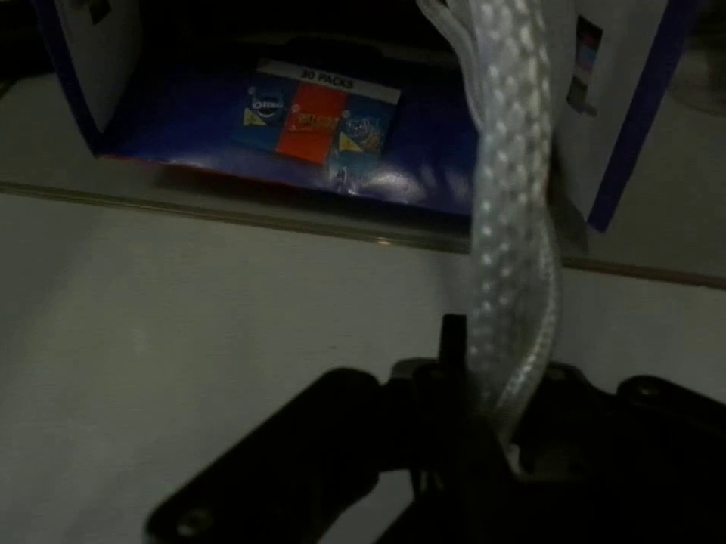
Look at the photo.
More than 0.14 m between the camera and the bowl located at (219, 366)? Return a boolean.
Not in this picture.

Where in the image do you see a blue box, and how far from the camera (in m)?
(437, 171), 0.29 m

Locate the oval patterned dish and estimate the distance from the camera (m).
Can't see any oval patterned dish.

